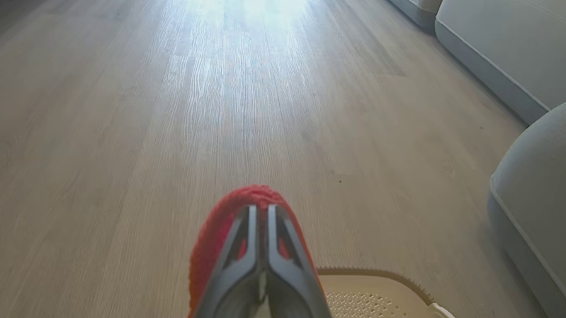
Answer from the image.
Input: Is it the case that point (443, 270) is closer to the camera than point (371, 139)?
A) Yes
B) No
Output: A
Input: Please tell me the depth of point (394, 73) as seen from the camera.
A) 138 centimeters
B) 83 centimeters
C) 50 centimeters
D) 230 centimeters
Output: A
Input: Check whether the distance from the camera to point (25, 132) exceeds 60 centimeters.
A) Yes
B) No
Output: A
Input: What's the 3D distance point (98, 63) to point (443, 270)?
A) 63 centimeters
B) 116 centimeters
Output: B
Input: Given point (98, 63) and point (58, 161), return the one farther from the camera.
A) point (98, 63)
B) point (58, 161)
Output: A
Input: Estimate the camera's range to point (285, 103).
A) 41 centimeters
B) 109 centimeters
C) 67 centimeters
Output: B
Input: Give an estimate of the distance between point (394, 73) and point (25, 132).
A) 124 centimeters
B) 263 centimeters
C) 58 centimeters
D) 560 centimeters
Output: A
